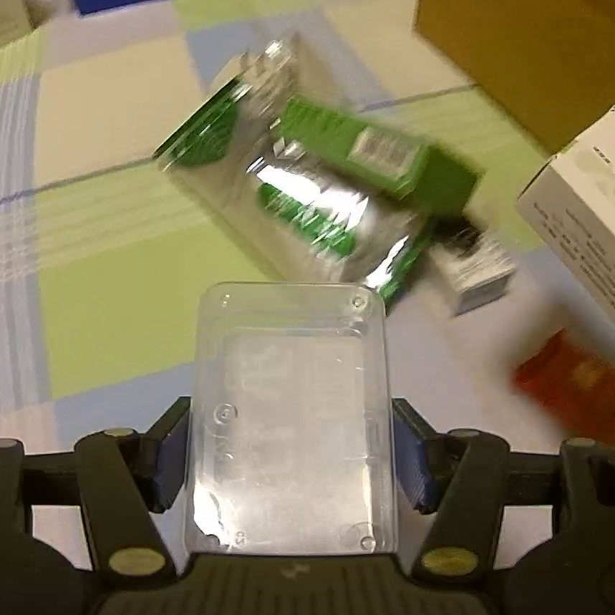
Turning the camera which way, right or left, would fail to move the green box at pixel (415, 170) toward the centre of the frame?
Left
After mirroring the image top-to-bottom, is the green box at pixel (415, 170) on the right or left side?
Right
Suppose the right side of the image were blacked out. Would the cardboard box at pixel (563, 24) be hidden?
Yes
